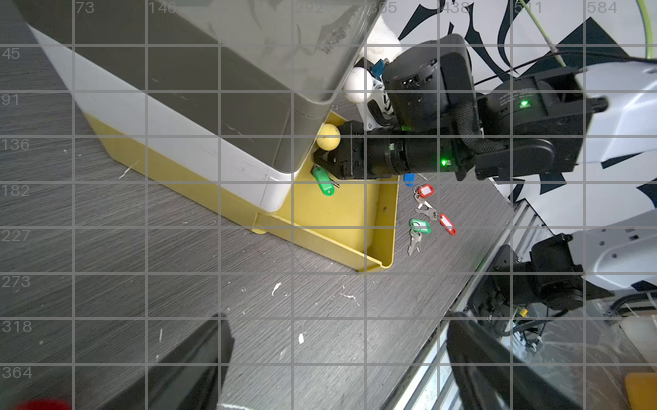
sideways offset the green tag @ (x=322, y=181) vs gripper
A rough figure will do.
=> 18 millimeters to the left.
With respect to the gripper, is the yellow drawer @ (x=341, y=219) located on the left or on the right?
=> Right.
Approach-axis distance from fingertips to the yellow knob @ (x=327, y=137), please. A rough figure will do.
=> 203 millimeters.
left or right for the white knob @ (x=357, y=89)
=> Right.
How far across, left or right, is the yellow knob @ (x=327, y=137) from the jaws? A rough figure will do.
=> 8 millimeters to the left.
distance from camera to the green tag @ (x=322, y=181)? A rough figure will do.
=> 358 millimeters.
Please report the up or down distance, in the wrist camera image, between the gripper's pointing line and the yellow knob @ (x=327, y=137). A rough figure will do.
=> 27 millimeters up.
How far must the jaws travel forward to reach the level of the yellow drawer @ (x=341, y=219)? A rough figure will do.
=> 243 millimeters.
